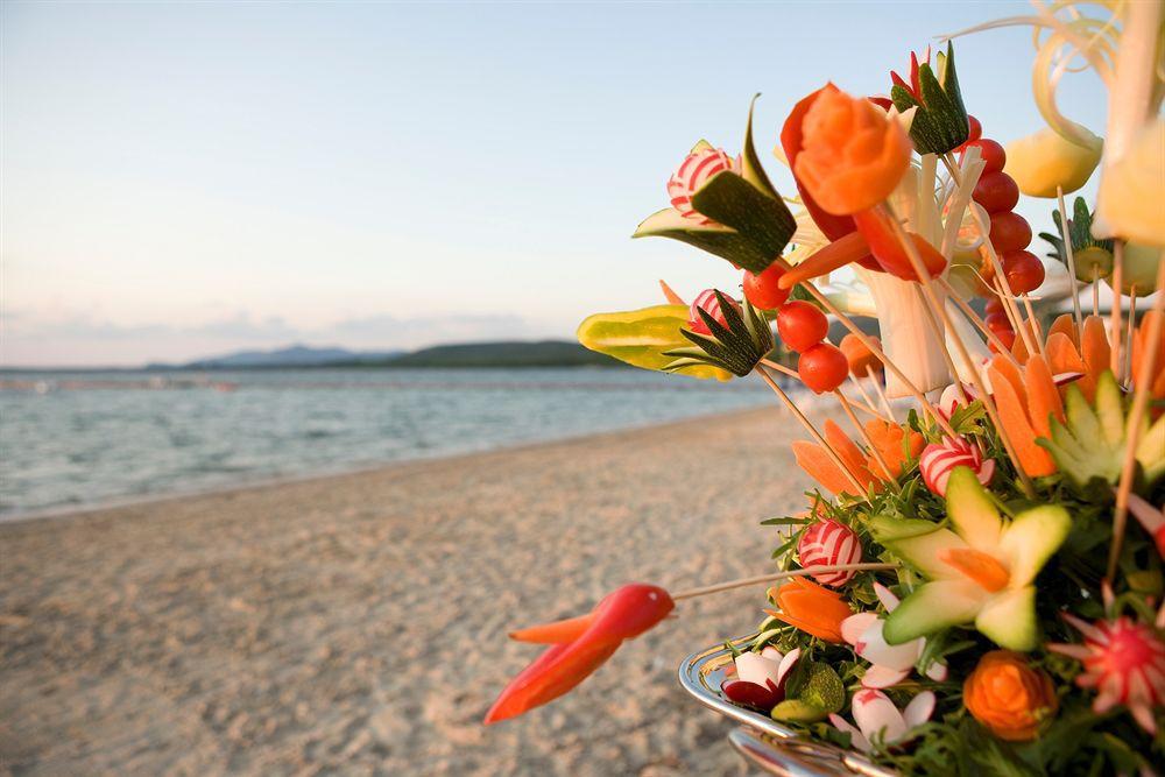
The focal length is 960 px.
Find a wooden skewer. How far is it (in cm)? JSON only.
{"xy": [962, 354], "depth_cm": 42.7}
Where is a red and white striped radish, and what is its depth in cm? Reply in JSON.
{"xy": [696, 179], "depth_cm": 46.9}
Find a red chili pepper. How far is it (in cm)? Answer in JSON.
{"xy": [578, 648], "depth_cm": 39.8}
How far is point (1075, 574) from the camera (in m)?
0.443
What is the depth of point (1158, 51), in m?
0.459
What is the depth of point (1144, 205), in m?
0.361
